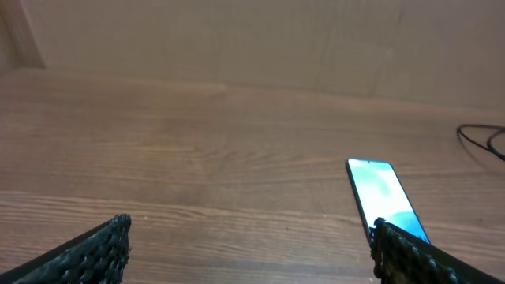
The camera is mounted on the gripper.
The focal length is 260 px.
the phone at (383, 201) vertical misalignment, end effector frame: 163 millimetres down
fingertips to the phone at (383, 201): 330 millimetres
